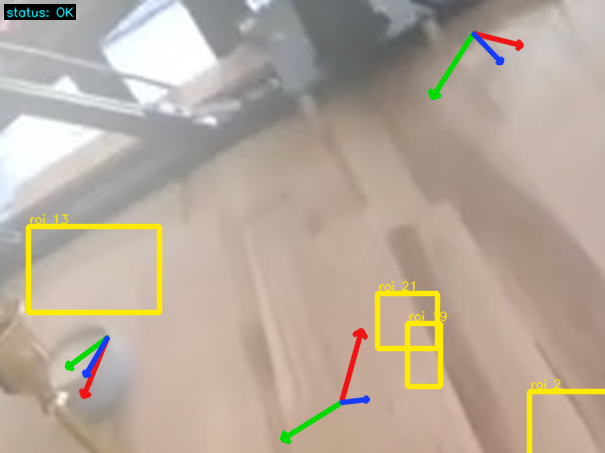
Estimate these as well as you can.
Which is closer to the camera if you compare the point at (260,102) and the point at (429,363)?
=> point at (429,363)
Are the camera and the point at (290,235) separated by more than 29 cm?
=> Yes
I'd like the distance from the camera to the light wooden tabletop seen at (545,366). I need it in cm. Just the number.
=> 48.5
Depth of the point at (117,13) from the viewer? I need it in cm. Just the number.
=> 122.3
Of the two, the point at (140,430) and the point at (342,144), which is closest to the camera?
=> point at (140,430)
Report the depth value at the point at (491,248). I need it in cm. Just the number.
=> 57.4
